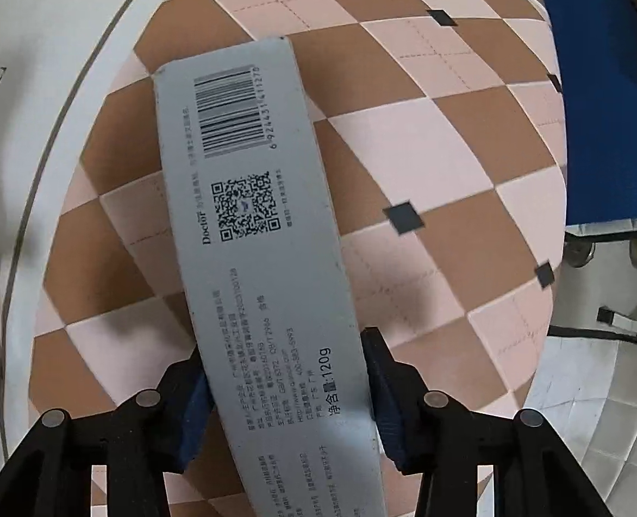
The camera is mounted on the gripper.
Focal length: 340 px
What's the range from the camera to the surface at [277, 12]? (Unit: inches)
Approximately 6.3 in.
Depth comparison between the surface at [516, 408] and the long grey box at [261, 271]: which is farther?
The surface at [516, 408].
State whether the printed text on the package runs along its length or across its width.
Most of the small text runs along its length.
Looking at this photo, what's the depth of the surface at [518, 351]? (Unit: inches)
Approximately 6.6 in.
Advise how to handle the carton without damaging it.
Grip it gently by its long sides so the thin cardboard isn't crushed.
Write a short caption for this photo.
Gripper around a carton over checkered cloth
